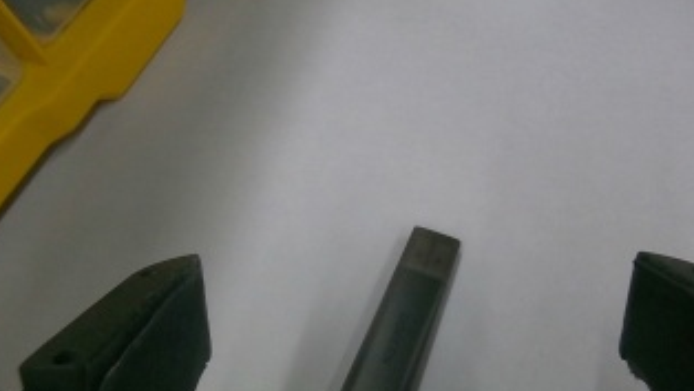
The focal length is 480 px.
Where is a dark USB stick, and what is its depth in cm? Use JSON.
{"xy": [401, 330], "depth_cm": 13.9}
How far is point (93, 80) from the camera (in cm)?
17.4
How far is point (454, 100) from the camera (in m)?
0.186
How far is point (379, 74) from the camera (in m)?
0.193
